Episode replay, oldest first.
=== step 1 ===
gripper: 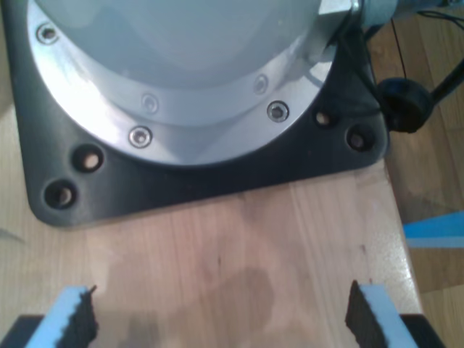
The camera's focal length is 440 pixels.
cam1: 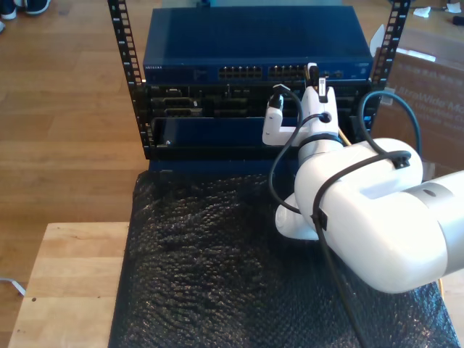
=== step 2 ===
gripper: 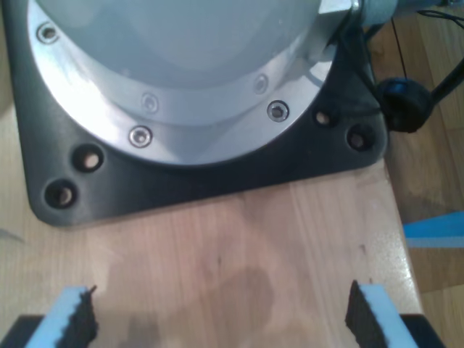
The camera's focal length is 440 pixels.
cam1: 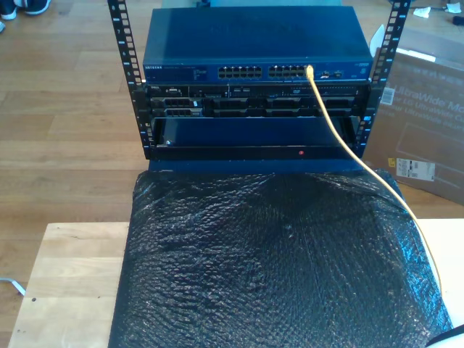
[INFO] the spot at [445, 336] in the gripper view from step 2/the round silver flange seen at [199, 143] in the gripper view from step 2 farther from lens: The spot at [445, 336] in the gripper view from step 2
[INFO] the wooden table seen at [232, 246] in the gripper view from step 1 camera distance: 18.2 cm
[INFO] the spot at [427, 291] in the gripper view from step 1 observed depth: 96.9 cm
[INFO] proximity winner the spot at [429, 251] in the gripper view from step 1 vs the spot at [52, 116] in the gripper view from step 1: The spot at [52, 116] in the gripper view from step 1
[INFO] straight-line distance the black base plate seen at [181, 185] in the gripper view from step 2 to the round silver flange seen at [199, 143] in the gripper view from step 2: 2.0 cm
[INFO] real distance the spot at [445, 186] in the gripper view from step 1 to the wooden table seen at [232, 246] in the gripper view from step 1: 99.7 cm
